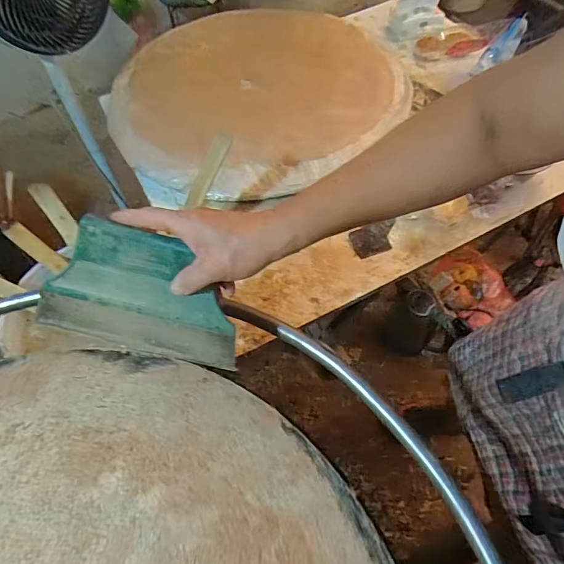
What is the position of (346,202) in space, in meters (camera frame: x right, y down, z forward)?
(0.057, -0.070, 0.364)

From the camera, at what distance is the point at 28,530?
0.350 m

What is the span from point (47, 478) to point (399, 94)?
3.085ft

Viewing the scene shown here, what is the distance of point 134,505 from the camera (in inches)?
14.13

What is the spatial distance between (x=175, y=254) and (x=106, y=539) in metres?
0.247

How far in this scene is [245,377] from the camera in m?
1.060

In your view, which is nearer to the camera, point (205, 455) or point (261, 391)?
point (205, 455)

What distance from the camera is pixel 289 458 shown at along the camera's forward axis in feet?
1.252

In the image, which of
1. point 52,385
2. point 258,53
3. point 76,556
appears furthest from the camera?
point 258,53

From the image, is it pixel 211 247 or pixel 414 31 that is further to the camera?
pixel 414 31

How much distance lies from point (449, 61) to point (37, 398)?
3.559 feet

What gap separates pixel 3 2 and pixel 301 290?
74.9 centimetres

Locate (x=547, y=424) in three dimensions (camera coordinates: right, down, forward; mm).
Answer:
(316, 170, 491)

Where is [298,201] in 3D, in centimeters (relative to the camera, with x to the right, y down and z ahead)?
(1.4, -6.9, 35.5)

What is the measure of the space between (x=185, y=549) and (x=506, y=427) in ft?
1.700

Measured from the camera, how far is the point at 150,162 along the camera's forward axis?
849 millimetres

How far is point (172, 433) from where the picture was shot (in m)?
0.394

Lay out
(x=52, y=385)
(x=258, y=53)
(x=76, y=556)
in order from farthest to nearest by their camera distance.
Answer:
(x=258, y=53) > (x=52, y=385) > (x=76, y=556)

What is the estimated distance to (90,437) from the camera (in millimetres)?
393

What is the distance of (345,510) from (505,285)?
1266mm

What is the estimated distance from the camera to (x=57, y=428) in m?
0.398

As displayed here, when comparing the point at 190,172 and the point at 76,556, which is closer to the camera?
the point at 76,556

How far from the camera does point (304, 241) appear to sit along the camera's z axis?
1.214 feet
